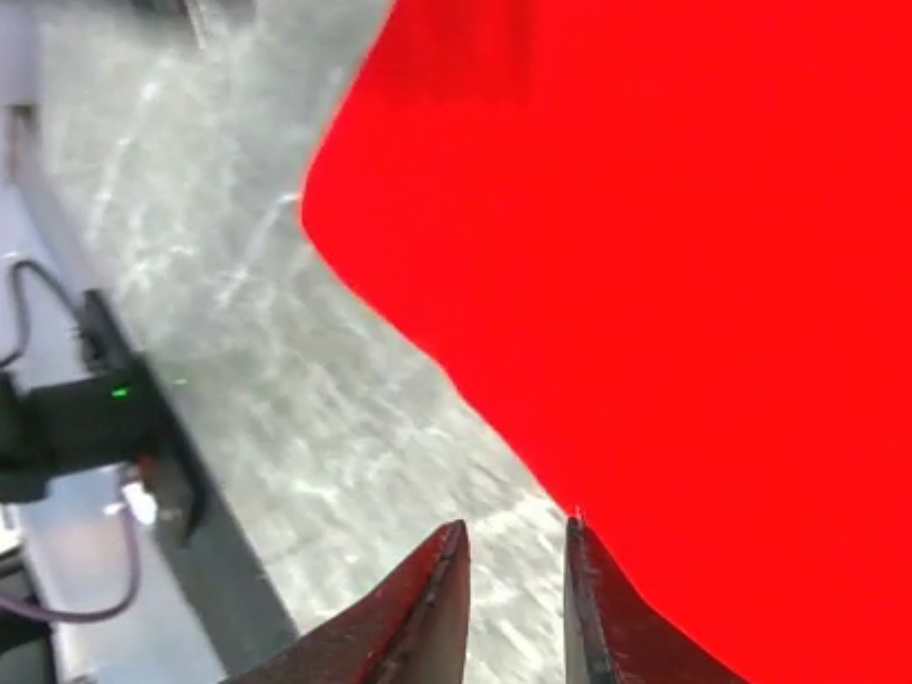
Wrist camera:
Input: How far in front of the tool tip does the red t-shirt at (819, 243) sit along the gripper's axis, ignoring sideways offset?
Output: approx. 3.6 inches
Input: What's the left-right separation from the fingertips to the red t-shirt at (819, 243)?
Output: right 2.8 inches
